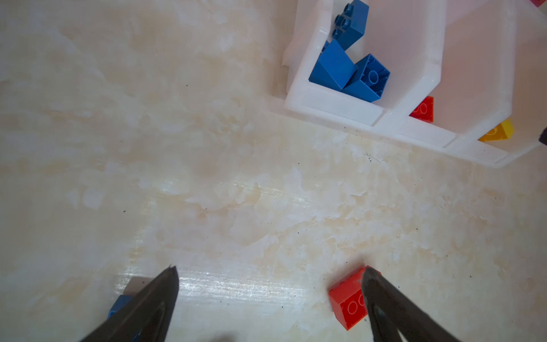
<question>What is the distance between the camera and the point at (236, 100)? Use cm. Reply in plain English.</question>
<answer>Relative to the camera, the point at (236, 100) sits at a depth of 19.6 cm.</answer>
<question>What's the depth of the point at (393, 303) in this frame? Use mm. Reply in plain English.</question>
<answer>From where the picture was taken, the point at (393, 303) is about 70 mm away.</answer>
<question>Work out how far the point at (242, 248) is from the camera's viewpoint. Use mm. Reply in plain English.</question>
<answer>From the viewpoint of this photo, the point at (242, 248) is 196 mm away.</answer>
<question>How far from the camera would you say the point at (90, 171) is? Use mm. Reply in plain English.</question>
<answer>Relative to the camera, the point at (90, 171) sits at a depth of 156 mm.</answer>
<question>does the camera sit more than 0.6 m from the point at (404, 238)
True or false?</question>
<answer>False</answer>
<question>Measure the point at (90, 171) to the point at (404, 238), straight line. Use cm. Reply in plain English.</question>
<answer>The point at (90, 171) and the point at (404, 238) sit about 36.7 cm from each other.</answer>
